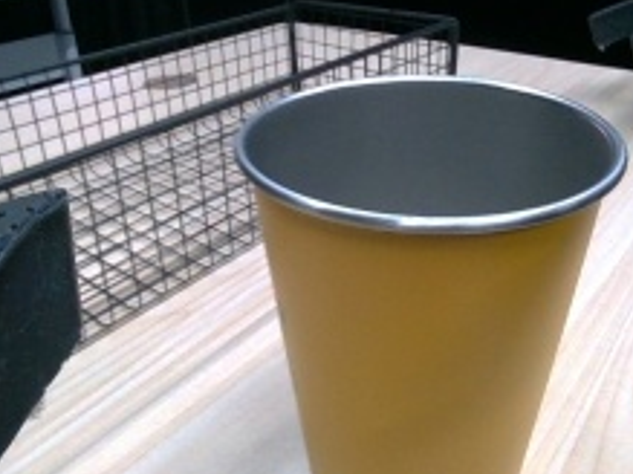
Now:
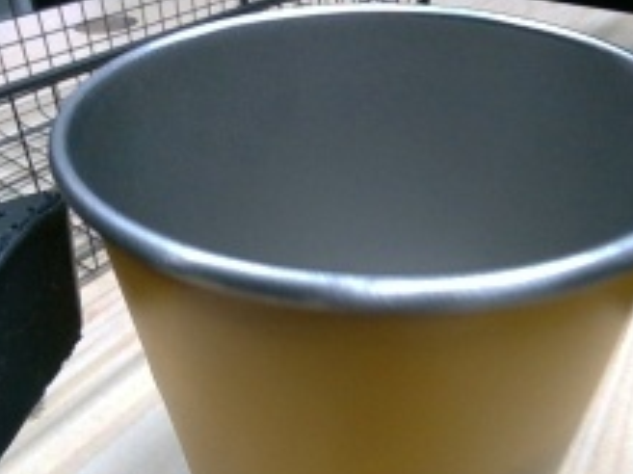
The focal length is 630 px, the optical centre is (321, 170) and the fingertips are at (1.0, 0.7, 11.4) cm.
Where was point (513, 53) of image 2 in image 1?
[510, 110]
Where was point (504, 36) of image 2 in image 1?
[504, 98]
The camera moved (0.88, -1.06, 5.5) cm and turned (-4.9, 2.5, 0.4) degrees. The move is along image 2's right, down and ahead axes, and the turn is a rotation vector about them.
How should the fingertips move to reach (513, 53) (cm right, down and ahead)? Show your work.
In image 1: (510, 110)
Lens distortion: small
Without the rotation = (510, 110) rotated by (4.9, -2.5, -0.4) degrees = (482, 55)
Shift in x = 482 - 513 = -31 px
Pixels from centre = 482 - 321 = 161 px
Depth = (focal length × move right - pixels from centre × move ahead) / shift = (630 × 0.88 - 161 × 5.5) / (-31) = (554.4 - 885.5) / (-31) = -331.1 / (-31) = 10.7 cm
Right of the camera = (x - centre x) × depth / focal length = (513 - 321) × 10.7 / 630 = 3.3 cm
Down from the camera = (y - centre y) × depth / focal length = (53 - 170) × 10.7 / 630 = -2.0 cm
From the fingertips = (right, down, depth) - fingertips = (3.3, -2.0, 10.7) - (1.0, 0.7, 11.4) = (2.3, -2.7, -0.7) cm
Is that point where the fingertips would close? no
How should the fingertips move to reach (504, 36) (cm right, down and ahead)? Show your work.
In image 1: (504, 98)
Lens distortion: small
Without the rotation = (504, 98) rotated by (4.9, -2.5, -0.4) degrees = (476, 43)
Shift in x = 476 - 504 = -28 px
Pixels from centre = 476 - 321 = 155 px
Depth = (focal length × move right - pixels from centre × move ahead) / shift = (630 × 0.88 - 155 × 5.5) / (-28) = (554.4 - 852.5) / (-28) = -298.1 / (-28) = 10.6 cm
Right of the camera = (x - centre x) × depth / focal length = (504 - 321) × 10.6 / 630 = 3.1 cm
Down from the camera = (y - centre y) × depth / focal length = (36 - 170) × 10.6 / 630 = -2.3 cm
From the fingertips = (right, down, depth) - fingertips = (3.1, -2.3, 10.6) - (1.0, 0.7, 11.4) = (2.1, -3.0, -0.8) cm
Is that point where the fingertips would close? no
